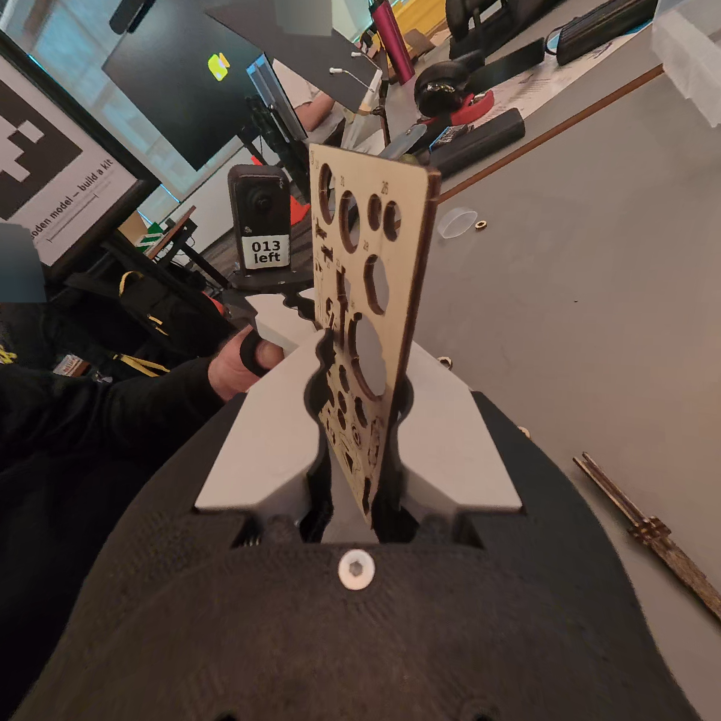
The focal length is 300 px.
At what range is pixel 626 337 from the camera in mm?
197

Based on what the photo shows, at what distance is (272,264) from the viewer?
0.903ft

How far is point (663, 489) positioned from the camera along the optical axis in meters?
0.148

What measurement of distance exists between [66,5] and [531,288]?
585.9 cm

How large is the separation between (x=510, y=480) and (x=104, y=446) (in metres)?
0.443

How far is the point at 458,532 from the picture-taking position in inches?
2.53

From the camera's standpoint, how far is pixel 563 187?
313 mm

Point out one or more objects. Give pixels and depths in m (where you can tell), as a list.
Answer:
- clear plastic bin (690, 58)
- long strip (647, 534): 0.134 m

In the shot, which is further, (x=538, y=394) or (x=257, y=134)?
(x=257, y=134)

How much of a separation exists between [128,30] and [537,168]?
3.945 metres

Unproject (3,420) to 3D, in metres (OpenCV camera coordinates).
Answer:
(-0.336, 0.057, 0.285)

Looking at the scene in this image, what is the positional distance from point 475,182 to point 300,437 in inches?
18.18

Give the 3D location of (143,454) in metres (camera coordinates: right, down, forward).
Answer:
(-0.262, 0.114, 0.365)

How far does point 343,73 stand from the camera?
25.71 inches

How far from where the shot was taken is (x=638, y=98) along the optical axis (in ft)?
1.076

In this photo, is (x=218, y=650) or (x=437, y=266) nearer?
(x=218, y=650)

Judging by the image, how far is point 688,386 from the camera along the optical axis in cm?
16.5

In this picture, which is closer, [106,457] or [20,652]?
[20,652]
